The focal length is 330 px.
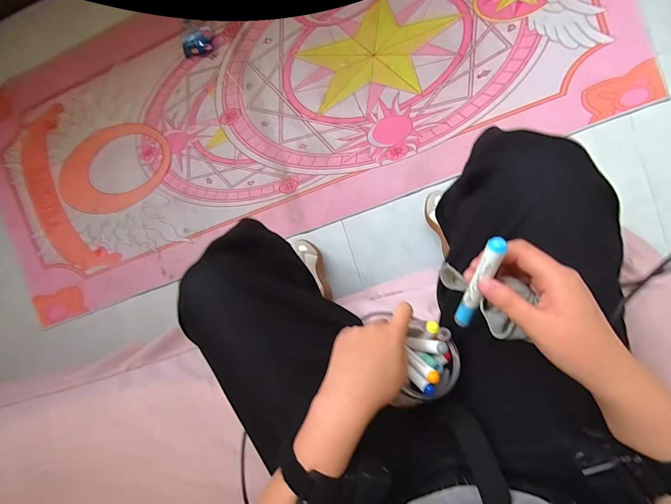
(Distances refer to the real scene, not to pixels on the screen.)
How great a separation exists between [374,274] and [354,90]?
524 millimetres

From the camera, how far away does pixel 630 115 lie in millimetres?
859

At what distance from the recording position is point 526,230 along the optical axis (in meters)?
0.375

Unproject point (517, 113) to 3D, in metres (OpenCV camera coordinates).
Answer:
(0.492, -0.373, 0.901)

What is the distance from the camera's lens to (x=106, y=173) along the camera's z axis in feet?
3.343

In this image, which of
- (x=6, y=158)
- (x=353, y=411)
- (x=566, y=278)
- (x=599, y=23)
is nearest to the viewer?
(x=566, y=278)

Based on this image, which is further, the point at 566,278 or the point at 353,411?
the point at 353,411

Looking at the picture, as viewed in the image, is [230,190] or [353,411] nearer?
[353,411]

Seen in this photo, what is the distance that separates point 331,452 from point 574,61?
3.555ft

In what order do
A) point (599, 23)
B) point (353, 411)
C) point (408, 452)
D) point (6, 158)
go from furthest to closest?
1. point (6, 158)
2. point (599, 23)
3. point (408, 452)
4. point (353, 411)

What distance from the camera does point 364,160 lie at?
3.127ft

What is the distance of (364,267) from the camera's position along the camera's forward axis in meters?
0.989

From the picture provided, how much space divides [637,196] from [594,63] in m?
0.363

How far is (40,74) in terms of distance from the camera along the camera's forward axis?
1080 mm

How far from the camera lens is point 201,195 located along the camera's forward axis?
39.57 inches

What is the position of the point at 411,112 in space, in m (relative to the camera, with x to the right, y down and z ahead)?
(0.210, -0.386, 0.922)

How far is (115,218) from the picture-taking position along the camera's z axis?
1.032 m

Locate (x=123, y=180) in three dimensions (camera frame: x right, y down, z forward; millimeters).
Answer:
(-646, -216, 1016)

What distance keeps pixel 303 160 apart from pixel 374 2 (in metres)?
0.462

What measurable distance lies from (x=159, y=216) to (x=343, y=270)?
23.12 inches

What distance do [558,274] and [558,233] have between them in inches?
5.17

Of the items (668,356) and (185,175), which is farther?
(185,175)

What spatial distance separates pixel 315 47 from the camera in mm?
932
